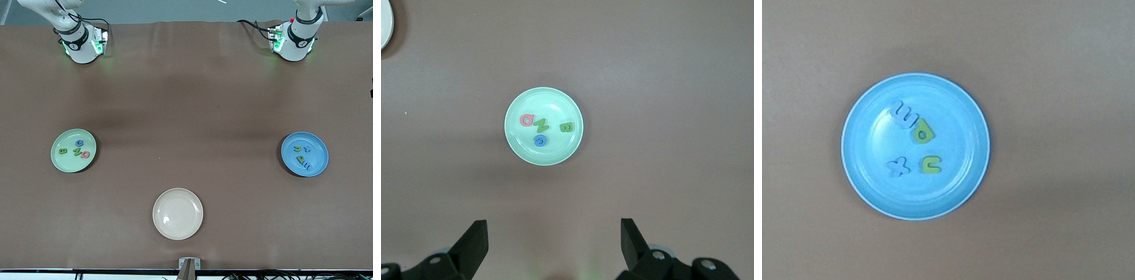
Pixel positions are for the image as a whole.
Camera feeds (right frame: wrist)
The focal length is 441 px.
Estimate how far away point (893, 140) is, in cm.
61.2
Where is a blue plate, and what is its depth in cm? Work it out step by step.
Location: (870, 140)
Edges: (849, 180), (982, 113)
Span in the image = sqrt((982 - 849)**2 + (180 - 113)**2) = 149 px
Actual span ~ 20.1 cm
Depth = focal length * actual span / span in the image = 441 * 20.1 / 149 = 59.5 cm
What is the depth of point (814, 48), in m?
0.60
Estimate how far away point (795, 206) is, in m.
0.64
